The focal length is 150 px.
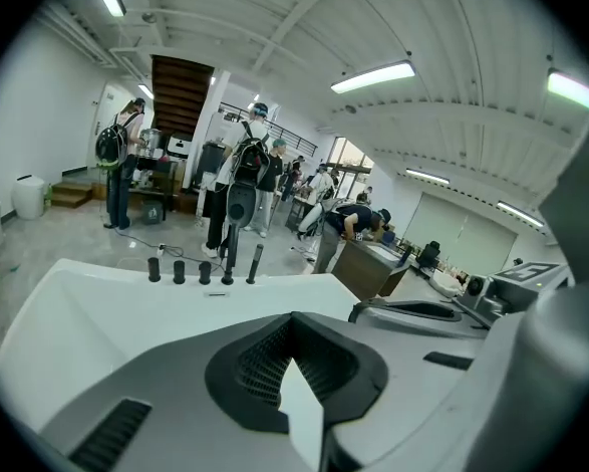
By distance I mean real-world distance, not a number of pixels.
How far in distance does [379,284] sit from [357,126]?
3405 millimetres

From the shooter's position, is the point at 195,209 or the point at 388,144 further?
the point at 388,144

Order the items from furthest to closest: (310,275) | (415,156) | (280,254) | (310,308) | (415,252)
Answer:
(415,252)
(415,156)
(280,254)
(310,275)
(310,308)

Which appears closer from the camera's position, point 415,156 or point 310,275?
point 310,275

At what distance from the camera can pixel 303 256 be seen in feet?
7.995

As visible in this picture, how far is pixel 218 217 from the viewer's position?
58.24 inches

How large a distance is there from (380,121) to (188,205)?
386.5cm

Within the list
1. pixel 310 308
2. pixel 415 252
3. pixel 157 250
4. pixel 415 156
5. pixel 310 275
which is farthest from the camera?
pixel 415 252

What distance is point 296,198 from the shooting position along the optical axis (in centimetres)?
328.5

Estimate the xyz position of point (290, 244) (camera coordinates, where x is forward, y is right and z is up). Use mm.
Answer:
(2705, -72, -153)

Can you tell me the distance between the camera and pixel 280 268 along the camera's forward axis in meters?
1.901

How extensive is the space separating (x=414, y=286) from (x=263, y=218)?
12.373ft

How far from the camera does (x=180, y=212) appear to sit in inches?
87.07

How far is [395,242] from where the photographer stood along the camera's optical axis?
187.39 inches

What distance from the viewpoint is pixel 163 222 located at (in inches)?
68.44

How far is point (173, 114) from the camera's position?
237.3 centimetres

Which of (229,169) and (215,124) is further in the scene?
(215,124)

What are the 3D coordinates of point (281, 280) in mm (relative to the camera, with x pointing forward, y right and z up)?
(740, -65, -224)

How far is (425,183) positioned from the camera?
3912 millimetres

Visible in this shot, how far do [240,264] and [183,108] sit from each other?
3.799m

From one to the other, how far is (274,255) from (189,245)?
112.5cm

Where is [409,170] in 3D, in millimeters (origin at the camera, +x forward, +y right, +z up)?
(3084, 2904, 1632)

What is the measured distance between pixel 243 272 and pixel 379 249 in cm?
144.2
